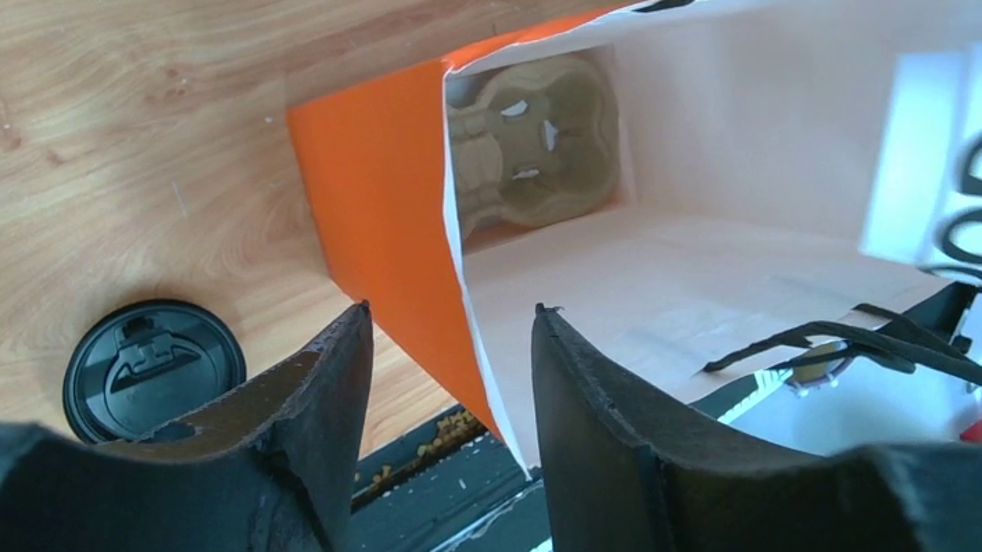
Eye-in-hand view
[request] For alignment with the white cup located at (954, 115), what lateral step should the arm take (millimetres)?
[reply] Roughly 191 millimetres to the right for the white cup located at (954, 115).
